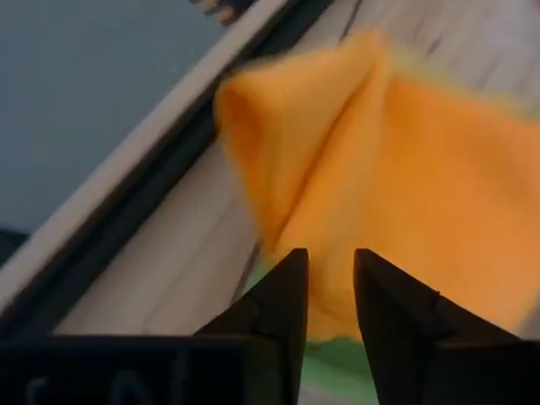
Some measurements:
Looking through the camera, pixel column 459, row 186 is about 17.4 cm away.
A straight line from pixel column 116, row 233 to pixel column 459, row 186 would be 18.0 cm long.
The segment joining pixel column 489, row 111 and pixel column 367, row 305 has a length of 14.3 cm.
